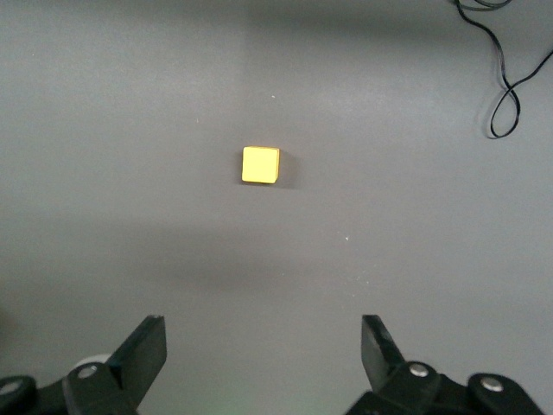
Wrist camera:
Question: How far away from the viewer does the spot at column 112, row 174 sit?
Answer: approx. 56.4 centimeters

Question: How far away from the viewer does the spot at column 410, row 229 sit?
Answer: approx. 54.3 centimeters

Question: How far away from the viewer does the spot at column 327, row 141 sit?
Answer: approx. 52.7 centimeters

